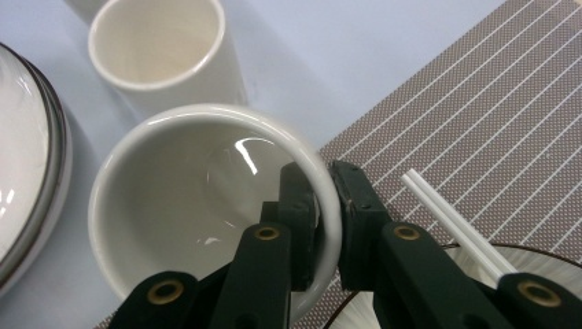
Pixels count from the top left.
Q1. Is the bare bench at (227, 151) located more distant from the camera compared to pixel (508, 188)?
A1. I can't tell, because I don't see any bare bench.

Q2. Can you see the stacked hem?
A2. no

